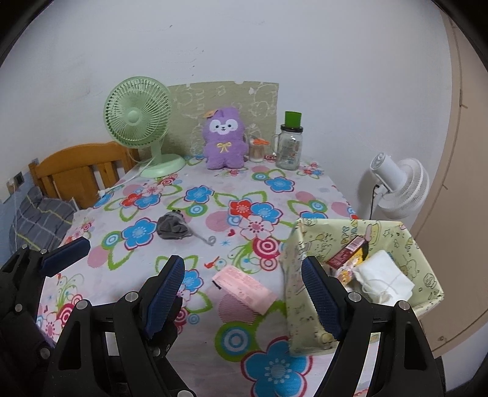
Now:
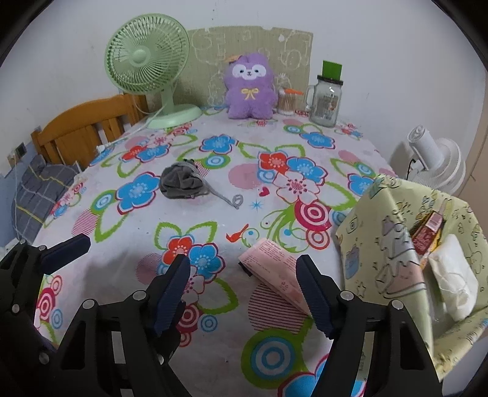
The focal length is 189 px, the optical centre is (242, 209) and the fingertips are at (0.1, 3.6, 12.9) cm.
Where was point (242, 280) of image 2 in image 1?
[214, 291]
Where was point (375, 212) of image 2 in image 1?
[293, 244]
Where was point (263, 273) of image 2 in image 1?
[228, 287]
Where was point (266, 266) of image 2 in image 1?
[230, 282]
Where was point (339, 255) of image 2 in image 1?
[283, 274]
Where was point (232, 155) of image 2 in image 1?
[209, 204]
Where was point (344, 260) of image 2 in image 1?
[285, 278]
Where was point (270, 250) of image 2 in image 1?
[233, 272]
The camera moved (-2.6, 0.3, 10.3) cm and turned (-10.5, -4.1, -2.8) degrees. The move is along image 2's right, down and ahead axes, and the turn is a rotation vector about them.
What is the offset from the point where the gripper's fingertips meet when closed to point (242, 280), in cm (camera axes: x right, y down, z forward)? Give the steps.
In image 1: (214, 291)
Lens distortion: too large to triangulate
Depth by eye ~ 17.2 cm
Right of the camera ~ 0.0 cm
Down from the camera ~ 6.8 cm
Offset = (right, down, depth) - fingertips = (0.0, 6.8, 17.2) - (0.1, 3.6, 12.9) = (-0.1, 3.2, 4.3) cm
Would the fingertips close on that exact spot? no
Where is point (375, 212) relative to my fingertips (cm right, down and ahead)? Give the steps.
In image 1: (293, 244)
Lens distortion: too large to triangulate
Depth by eye ~ 12.0 cm
Right of the camera ~ 10.3 cm
Down from the camera ~ 0.2 cm
Offset = (right, down, depth) - fingertips = (10.3, 0.2, 12.0) - (0.1, 3.6, 12.9) = (10.2, -3.4, -0.9) cm
Would the fingertips close on that exact spot? no
